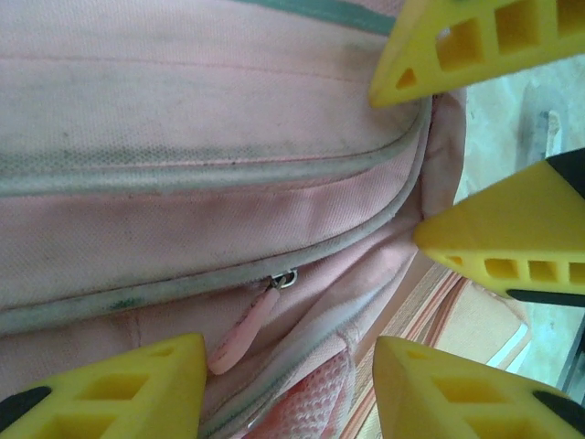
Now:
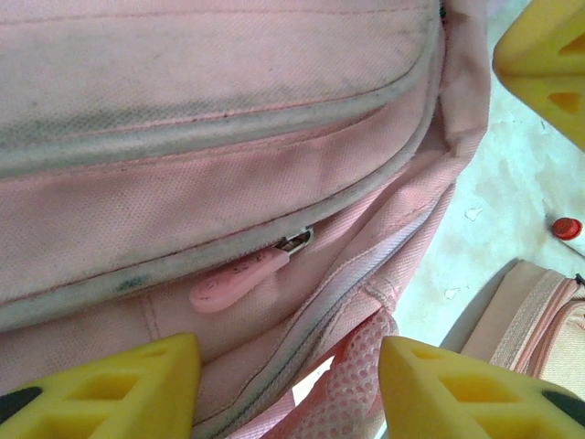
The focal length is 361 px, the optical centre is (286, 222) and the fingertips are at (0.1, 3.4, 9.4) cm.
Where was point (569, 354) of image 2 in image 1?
[471, 315]
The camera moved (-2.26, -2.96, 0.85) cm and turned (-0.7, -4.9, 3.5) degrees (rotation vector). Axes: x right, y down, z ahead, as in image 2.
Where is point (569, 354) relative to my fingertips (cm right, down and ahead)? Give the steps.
Same point in image 1: (471, 315)
Lens distortion: small
Corrected for the turn = (471, 315) rotated by (0.7, 4.9, -3.5) degrees = (517, 302)
Shift in x = 517 − 569 = -52 px
Pixels from centre = 517 − 286 = 231 px
Depth = (focal length × move right − pixels from centre × move ahead) / shift = (361 × (-2.26) − 231 × 0.85) / (-52) = (-815.86 − 196.35) / (-52) = -1012.21 / (-52) = 19.5 cm
Right of the camera ≈ 15.5 cm
Down from the camera ≈ 7.2 cm
From the fingertips = (right, down, depth) − fingertips = (15.5, 7.2, 19.5) − (0.1, 3.4, 9.4) = (15.4, 3.8, 10.1) cm
Is that point where the fingertips would close? no
